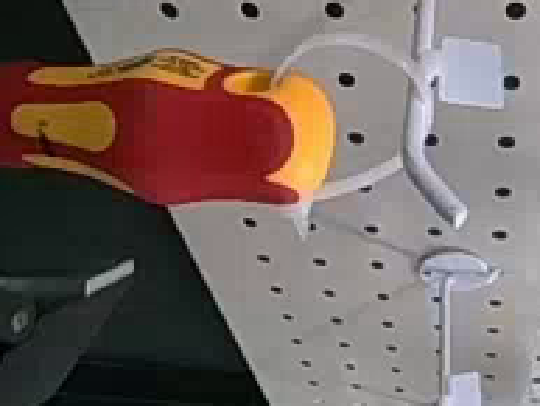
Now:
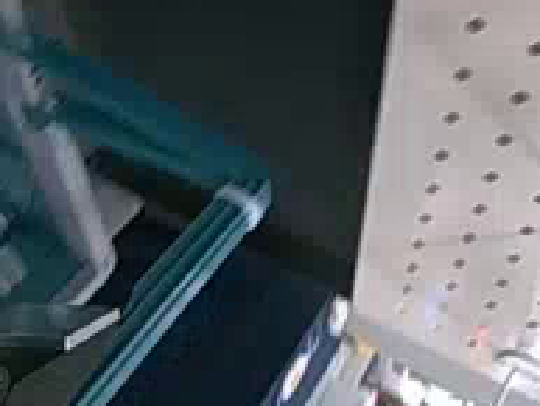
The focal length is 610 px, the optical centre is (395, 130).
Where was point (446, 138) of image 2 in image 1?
[257, 242]
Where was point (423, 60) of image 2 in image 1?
hidden
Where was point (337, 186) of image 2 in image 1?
[199, 310]
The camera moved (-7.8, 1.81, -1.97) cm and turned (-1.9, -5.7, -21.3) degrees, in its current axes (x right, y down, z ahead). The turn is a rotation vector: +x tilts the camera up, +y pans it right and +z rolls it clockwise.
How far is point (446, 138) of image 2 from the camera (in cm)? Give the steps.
Match in image 1: (257, 242)
Lens distortion: small
With the camera's turn undone = (257, 242) rotated by (1.9, 5.7, 21.3) degrees = (292, 174)
Disparity in x = 292 − 446 = -154 px
Pixels from centre = 292 − 395 = -103 px
Depth = (focal length × move right − pixels from centre × move ahead) / disparity = (610 × (-7.8) − (-103) × (-1.97)) / (-154) = (-4758 − 202.91) / (-154) = -4960.91 / (-154) = 32.2 cm
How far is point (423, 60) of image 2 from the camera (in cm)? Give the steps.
Match in image 1: hidden, so can't triangulate
Estimated depth ≈ 29.4 cm
